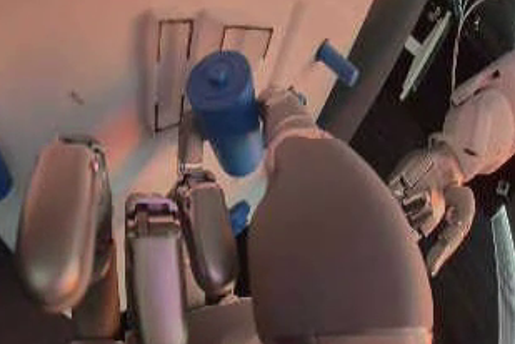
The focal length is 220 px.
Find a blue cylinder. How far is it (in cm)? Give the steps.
Pixel: (345, 72)
Endpoints: (318, 47), (357, 81)
Span in pixels = sqrt((357 - 318)**2 + (81 - 47)**2) = 52 px
Actual span ~ 4.6 cm
Distance from the camera = focal length * actual span / span in pixels = 220 * 4.6 / 52 = 19.5 cm
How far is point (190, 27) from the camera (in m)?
0.101
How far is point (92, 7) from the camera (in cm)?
7.6
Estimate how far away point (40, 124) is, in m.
0.086
